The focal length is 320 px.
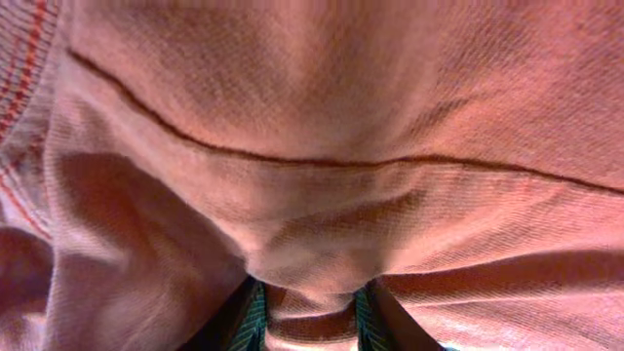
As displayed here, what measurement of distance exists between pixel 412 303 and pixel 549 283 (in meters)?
0.04

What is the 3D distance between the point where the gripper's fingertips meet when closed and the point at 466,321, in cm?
5.6

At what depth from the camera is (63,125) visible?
0.07 metres

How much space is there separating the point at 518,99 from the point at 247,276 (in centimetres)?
8.1

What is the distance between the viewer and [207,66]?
6.1 centimetres

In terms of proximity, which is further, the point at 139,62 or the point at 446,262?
the point at 446,262

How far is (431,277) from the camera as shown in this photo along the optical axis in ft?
0.31

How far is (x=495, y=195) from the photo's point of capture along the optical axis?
75mm

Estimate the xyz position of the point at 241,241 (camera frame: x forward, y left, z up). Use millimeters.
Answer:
(83, 19, -17)

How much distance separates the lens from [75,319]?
0.10 metres

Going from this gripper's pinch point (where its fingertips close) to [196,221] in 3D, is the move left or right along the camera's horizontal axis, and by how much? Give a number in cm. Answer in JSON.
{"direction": "left", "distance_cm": 3.0}

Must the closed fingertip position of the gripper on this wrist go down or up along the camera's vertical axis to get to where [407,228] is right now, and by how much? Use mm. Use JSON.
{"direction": "up", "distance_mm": 20}

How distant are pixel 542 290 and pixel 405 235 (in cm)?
5.0

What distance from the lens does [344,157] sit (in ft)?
0.24

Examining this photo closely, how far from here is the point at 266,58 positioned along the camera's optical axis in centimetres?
6.0

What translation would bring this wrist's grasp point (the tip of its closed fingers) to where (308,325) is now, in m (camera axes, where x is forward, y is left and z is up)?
(0.000, 0.000, -0.011)

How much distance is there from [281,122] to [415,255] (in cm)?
5.2

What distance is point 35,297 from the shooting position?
0.10 meters

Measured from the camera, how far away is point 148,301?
9.5 centimetres

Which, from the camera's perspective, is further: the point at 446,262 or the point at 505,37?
the point at 446,262

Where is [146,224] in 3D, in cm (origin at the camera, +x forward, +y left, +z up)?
(8.5, 4.5, -1.3)

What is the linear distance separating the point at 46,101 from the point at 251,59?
4.8 cm

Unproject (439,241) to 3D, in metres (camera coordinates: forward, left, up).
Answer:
(0.083, -0.033, -0.017)

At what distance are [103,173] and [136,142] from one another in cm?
1.7

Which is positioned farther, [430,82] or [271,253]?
[271,253]
